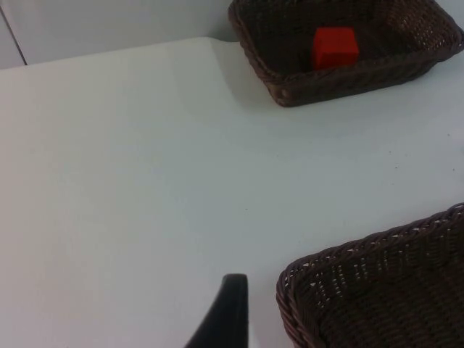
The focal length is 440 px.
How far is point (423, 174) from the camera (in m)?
0.541
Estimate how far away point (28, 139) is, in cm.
57.2
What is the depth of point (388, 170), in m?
0.545
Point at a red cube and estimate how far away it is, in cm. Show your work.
Position in the image: (336, 48)
Edges: (313, 48), (358, 46)
Size in pixels = √((358 − 313)² + (48 − 46)²) = 45 px
Real size ≈ 5.8 cm
Depth = focal length × real size / size in pixels = 440 × 5.8 / 45 = 56.7 cm
